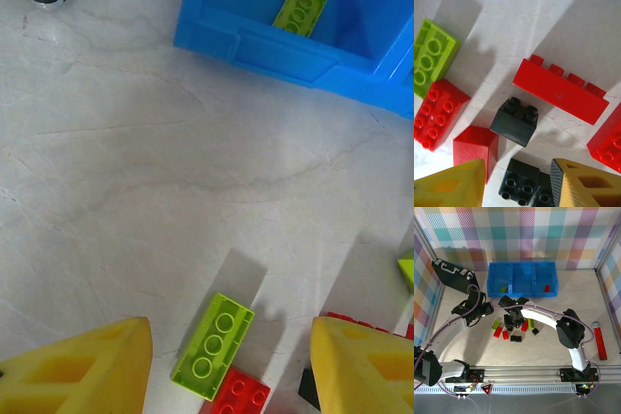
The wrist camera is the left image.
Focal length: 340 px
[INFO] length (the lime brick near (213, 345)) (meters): 0.063
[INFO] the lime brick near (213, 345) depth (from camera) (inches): 8.9
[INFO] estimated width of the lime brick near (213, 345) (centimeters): 3.3
